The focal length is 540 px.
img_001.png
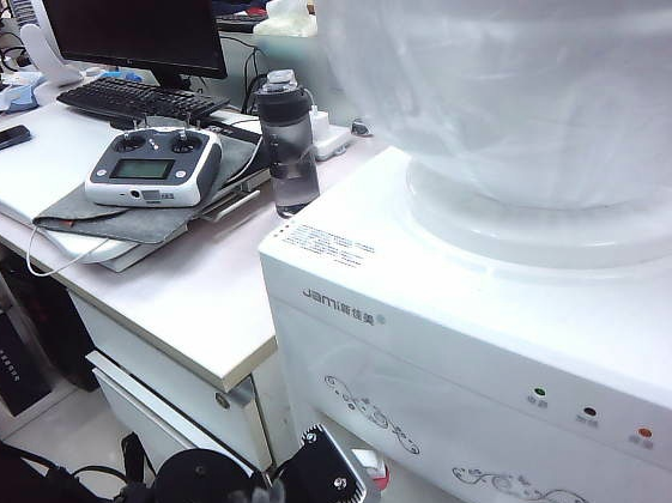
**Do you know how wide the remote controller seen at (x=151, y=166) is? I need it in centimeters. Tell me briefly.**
17.5 cm

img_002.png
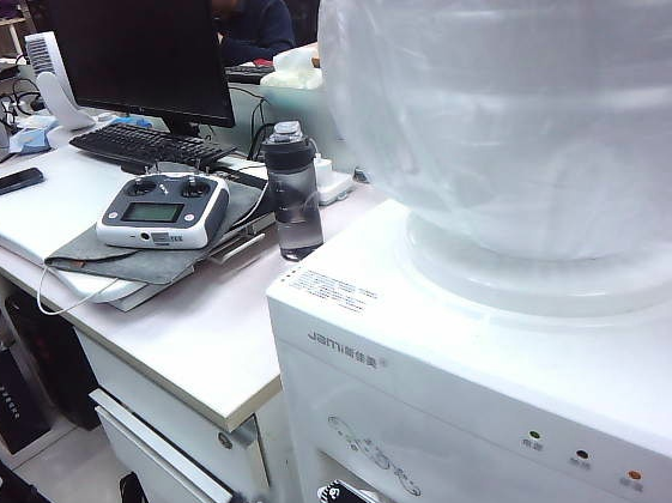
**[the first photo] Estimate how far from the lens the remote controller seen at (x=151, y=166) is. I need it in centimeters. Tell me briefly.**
About 76.4 cm from the camera.

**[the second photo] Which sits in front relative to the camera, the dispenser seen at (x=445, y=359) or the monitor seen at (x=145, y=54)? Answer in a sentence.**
The dispenser is nearer the lens.

